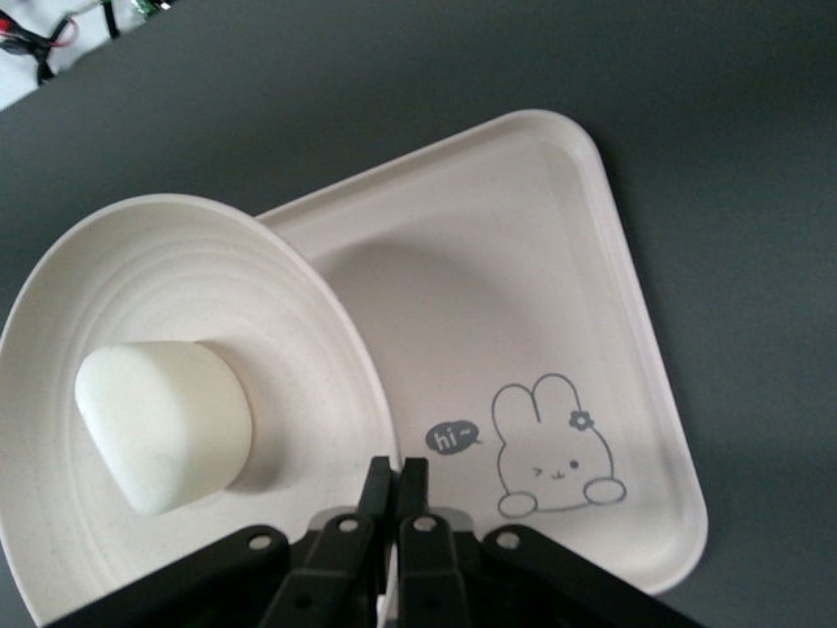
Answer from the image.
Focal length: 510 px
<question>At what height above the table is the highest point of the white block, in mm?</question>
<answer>Its top is 109 millimetres up.</answer>
